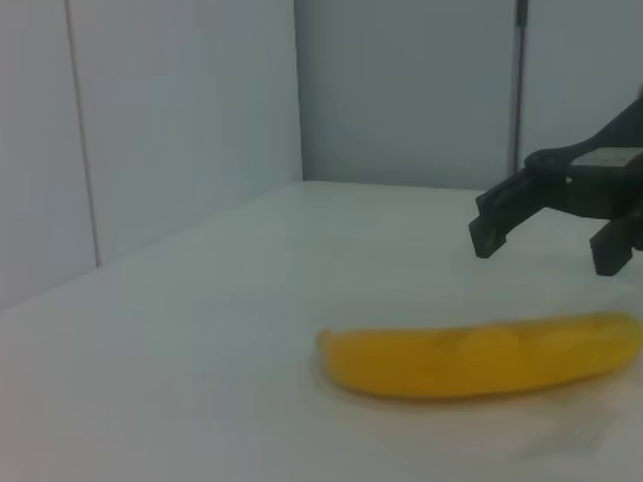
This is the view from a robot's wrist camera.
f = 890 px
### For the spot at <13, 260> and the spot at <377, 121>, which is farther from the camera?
spot at <377, 121>

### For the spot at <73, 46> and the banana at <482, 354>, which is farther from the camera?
spot at <73, 46>

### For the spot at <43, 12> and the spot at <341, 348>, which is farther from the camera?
spot at <43, 12>

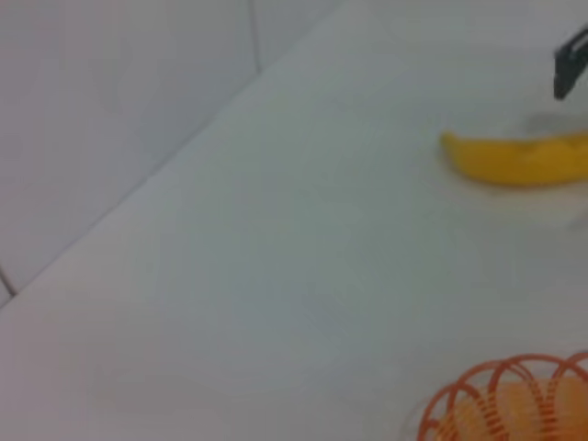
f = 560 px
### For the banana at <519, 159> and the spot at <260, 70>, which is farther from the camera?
spot at <260, 70>

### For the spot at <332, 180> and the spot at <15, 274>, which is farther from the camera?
spot at <332, 180>

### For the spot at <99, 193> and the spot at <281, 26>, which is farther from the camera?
spot at <281, 26>

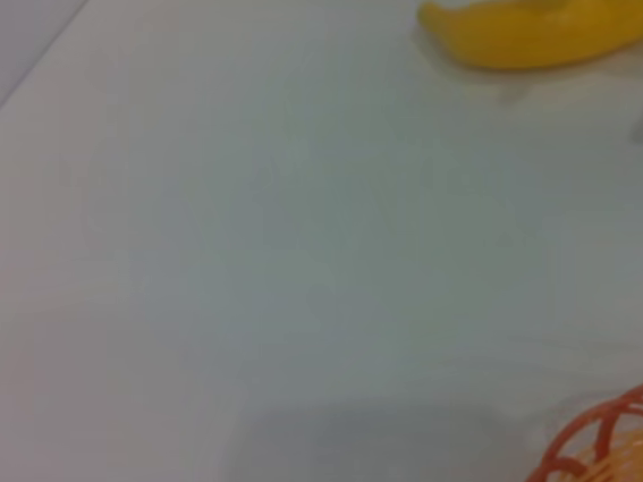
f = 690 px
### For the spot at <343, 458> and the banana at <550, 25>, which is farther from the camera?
banana at <550, 25>

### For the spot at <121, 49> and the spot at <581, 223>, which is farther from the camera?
spot at <121, 49>

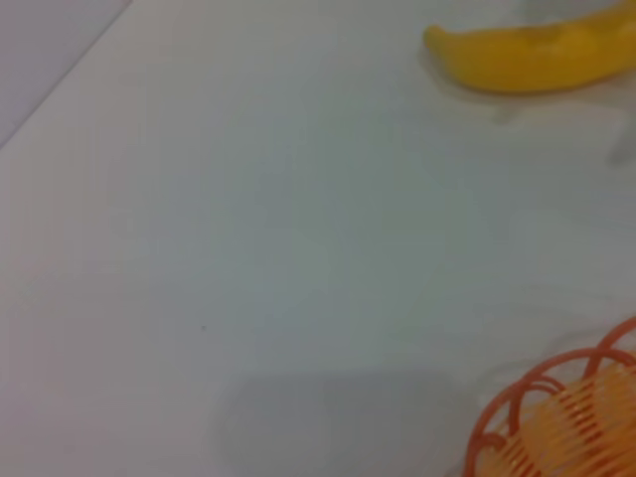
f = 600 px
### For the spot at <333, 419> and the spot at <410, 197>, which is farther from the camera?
spot at <410, 197>

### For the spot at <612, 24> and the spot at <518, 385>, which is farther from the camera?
spot at <612, 24>

